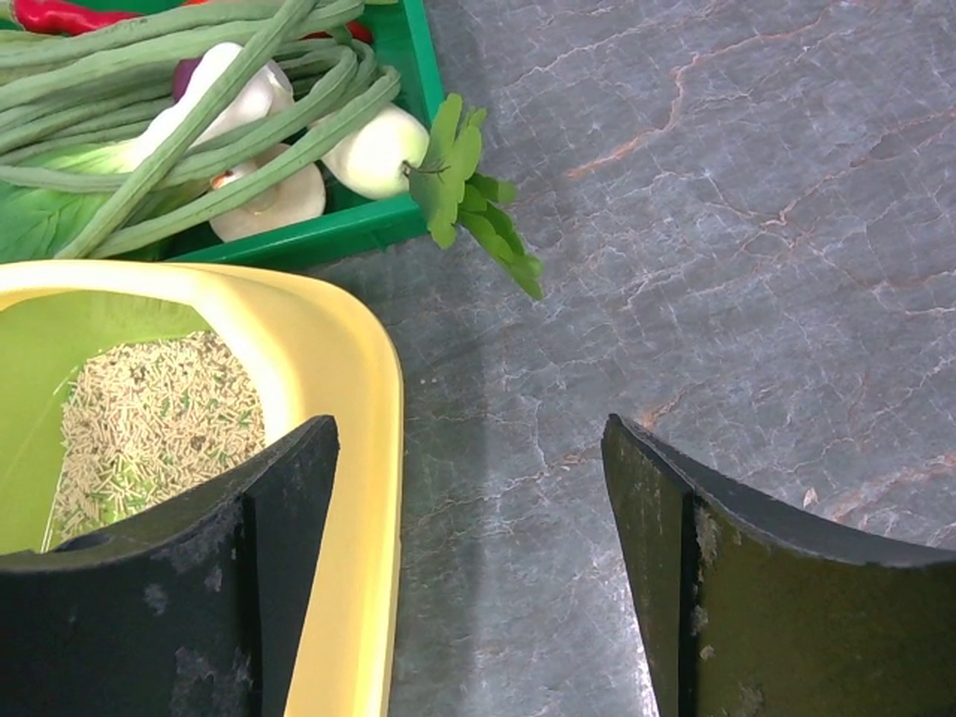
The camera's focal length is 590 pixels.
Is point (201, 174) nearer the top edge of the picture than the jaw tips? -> Yes.
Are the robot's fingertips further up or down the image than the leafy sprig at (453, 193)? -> In the image, the robot's fingertips appear further down.
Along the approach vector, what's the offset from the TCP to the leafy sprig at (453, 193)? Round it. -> Around 6 inches forward.
